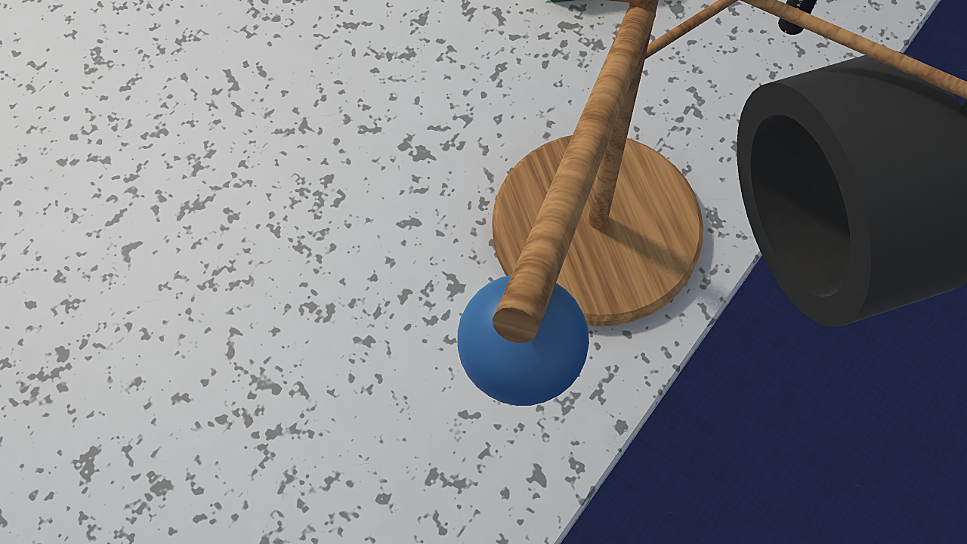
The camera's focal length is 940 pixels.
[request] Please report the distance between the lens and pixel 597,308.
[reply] 55.8 cm
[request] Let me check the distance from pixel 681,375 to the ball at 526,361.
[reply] 97.1 cm
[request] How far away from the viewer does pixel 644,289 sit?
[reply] 56.2 cm
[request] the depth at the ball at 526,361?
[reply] 26.4 cm
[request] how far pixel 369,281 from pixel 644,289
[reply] 16.9 cm
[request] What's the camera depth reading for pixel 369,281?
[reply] 58.3 cm
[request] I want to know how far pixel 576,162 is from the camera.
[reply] 29.9 cm
